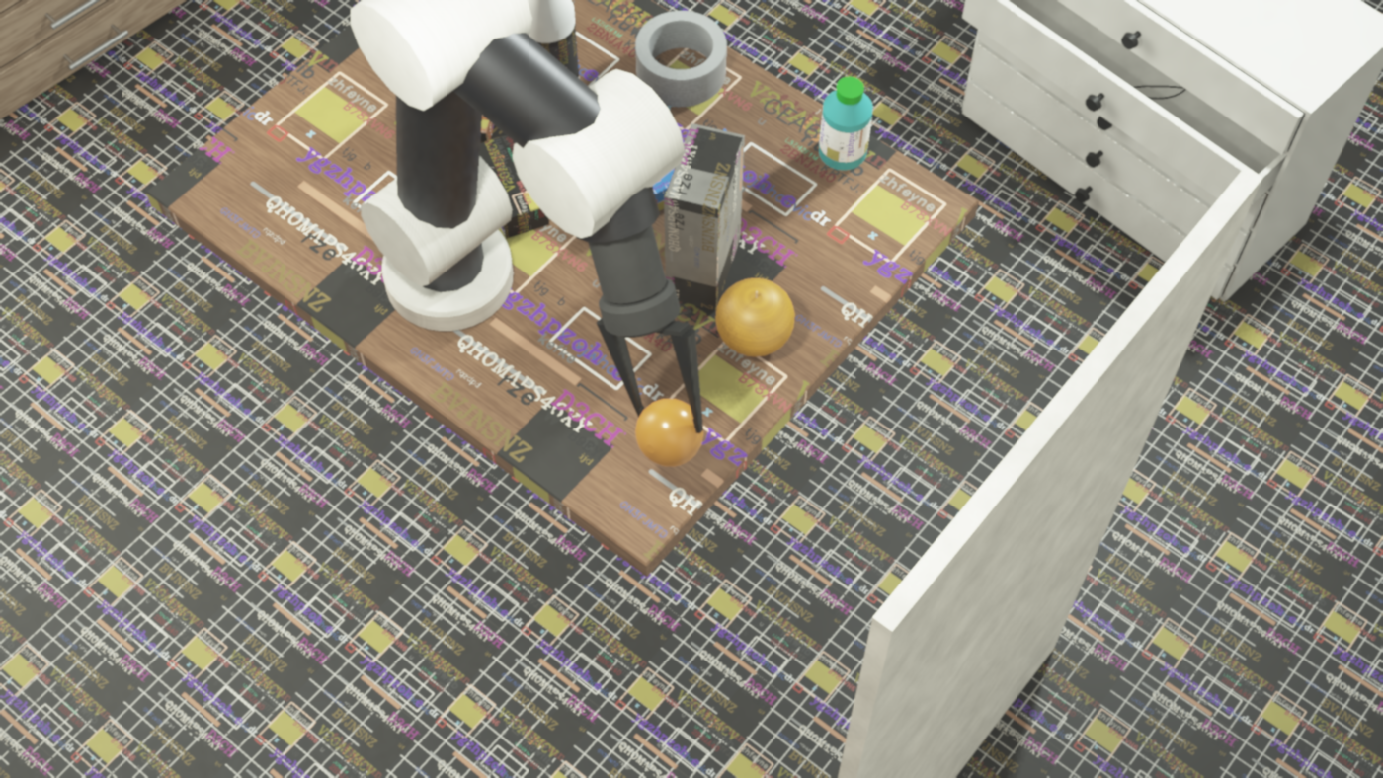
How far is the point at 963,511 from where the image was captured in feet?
5.10

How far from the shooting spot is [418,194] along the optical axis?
177.7 centimetres

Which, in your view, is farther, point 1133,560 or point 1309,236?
point 1309,236

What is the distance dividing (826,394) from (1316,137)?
85.6 centimetres

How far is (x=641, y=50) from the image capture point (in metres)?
2.10

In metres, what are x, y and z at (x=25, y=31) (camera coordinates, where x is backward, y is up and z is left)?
(-3.152, 0.624, 1.161)

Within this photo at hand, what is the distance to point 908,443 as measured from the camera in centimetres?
291.5

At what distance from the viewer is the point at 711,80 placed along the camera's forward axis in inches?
82.78

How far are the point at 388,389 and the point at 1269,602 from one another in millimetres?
1434

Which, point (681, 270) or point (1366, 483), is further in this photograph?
point (1366, 483)

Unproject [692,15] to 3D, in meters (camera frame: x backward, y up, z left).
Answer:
(-2.132, 0.441, -0.002)

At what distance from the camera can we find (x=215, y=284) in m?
3.07

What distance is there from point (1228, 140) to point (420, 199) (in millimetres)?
1556

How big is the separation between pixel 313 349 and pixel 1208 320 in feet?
4.91

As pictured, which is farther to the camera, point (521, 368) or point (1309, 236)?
point (1309, 236)

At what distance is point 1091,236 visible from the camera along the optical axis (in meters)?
3.13

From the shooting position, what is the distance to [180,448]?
2.91 meters

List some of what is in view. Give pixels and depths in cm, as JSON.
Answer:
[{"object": "bottle", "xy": [846, 125], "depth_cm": 200.7}]
